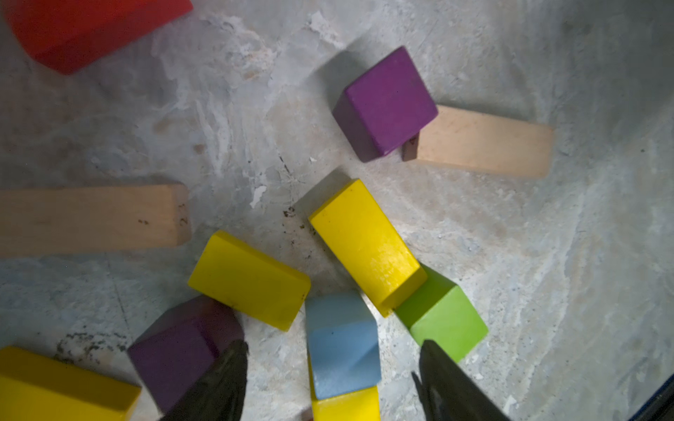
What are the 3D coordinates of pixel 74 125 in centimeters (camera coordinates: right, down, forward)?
(-11.2, -3.6, 10.2)

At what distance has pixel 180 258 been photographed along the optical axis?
0.375 ft

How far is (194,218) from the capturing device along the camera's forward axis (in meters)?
0.113

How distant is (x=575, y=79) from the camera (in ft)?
0.451

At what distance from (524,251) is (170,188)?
0.194 meters

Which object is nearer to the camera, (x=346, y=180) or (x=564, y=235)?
(x=346, y=180)

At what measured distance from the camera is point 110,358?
0.115 metres

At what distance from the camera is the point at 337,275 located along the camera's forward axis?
0.418 ft

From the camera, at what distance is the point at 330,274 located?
0.127m

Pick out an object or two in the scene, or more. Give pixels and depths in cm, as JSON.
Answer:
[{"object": "green cube", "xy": [443, 320], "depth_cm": 10.6}]

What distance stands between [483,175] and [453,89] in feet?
0.157

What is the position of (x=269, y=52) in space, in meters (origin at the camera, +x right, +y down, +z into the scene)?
(-0.030, -0.071, 0.110)

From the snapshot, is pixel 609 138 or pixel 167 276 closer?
pixel 167 276

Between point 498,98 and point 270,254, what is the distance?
148 mm

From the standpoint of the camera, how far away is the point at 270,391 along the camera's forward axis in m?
0.129

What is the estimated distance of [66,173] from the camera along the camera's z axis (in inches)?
4.06

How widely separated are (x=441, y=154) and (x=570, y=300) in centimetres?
13.8
